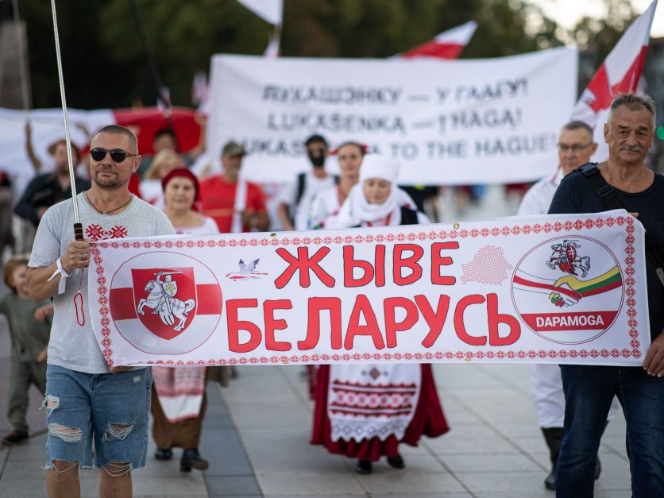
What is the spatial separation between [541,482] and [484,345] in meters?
1.61

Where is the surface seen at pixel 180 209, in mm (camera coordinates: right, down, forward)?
(-932, -245, 6390)

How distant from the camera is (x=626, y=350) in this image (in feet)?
13.6

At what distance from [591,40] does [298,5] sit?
1117 centimetres

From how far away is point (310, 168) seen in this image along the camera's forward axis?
9.38 meters

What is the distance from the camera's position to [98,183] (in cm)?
423

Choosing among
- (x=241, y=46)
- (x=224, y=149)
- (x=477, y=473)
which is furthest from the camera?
(x=241, y=46)

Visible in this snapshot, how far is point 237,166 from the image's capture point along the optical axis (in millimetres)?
8956

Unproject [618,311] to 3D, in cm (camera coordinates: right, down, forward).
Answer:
(116, 25, 420)

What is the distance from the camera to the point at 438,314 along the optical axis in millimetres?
4444

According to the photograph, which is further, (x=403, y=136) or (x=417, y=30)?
(x=417, y=30)

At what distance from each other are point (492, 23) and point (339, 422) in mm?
43021

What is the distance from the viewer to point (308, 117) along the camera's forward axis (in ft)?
31.9

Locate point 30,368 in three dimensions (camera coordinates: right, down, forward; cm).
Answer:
(-191, 76, 658)

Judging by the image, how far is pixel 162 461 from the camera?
20.5ft

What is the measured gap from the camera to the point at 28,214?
830cm

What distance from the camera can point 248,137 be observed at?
971 cm

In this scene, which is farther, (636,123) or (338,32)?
(338,32)

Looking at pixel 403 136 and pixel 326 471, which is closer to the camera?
pixel 326 471

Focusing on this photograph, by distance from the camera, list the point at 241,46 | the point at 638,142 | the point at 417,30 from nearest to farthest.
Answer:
the point at 638,142 < the point at 241,46 < the point at 417,30

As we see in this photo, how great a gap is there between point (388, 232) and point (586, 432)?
1172mm

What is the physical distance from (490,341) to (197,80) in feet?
83.1

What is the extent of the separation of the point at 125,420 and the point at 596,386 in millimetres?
1933
